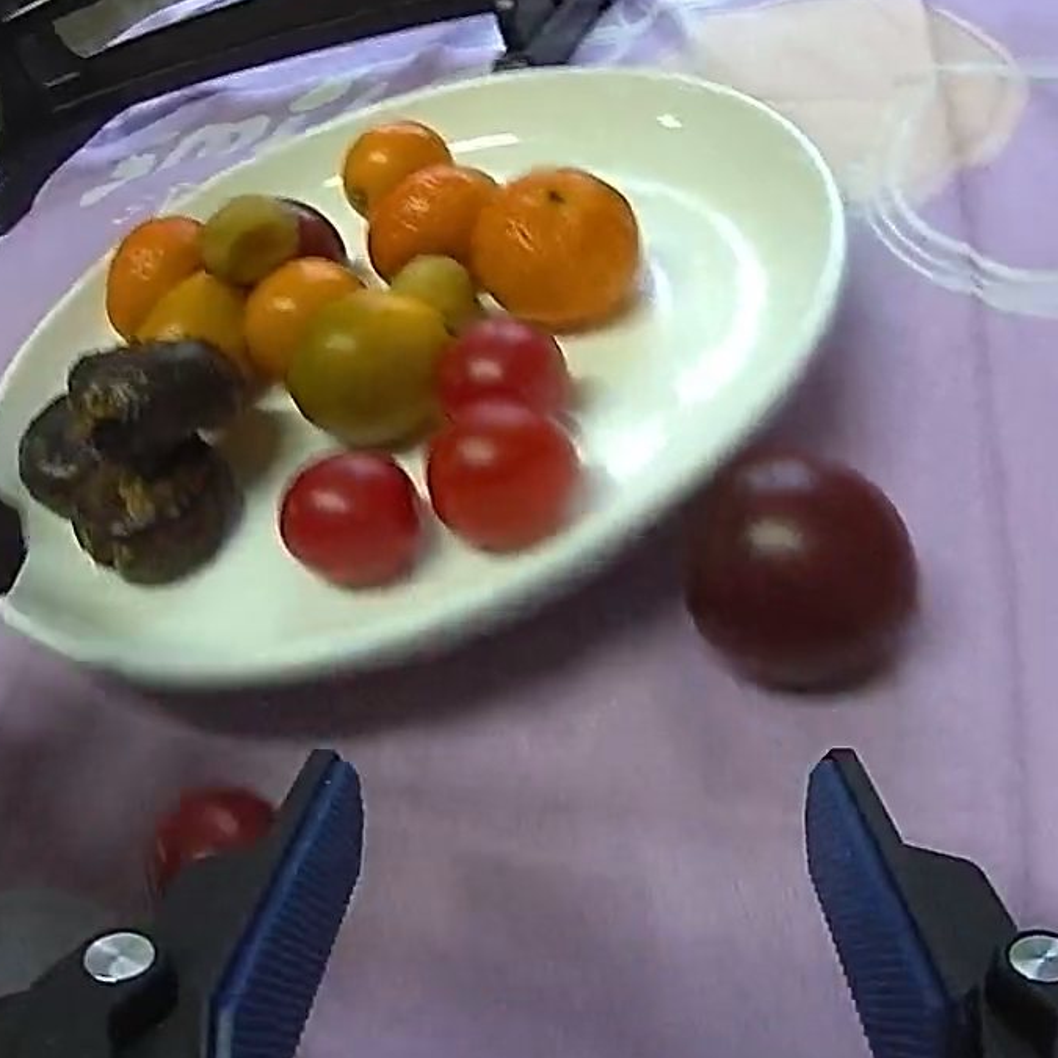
> What is the depth value of the red tomato at (499, 472)?
Approximately 19.2 cm
> How wide does the hand have to open to take the red tomato at (499, 472)?
Approximately 3.1 cm
> what depth is the plate at
Approximately 26.3 cm
